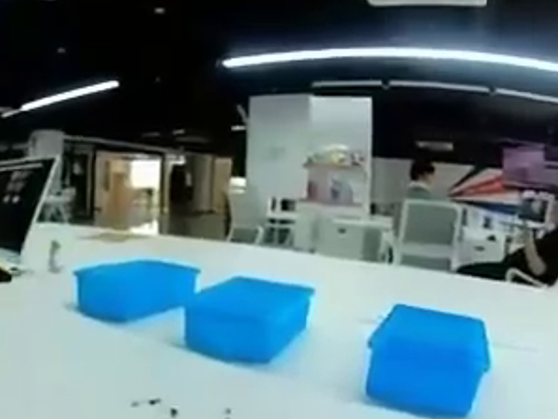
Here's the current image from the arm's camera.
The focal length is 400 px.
[request] What's the depth to the open laptop at [12, 203] (metres)? No need to be exact.
[reply] 0.7 meters
[request] If you stretched a string from the resistors at [173, 412] straight to the open laptop at [12, 203], how long would it be (metres)? No need to be exact.
[reply] 0.7 meters
[request] I need to know: is the resistors at [173, 412] over 0.1 meters from the camera? Write 1 for yes and 0 for no.
[reply] 1
[request] How far is the bins at [138, 288] from point [478, 322] (metres)? No need to be exact.
[reply] 0.4 meters
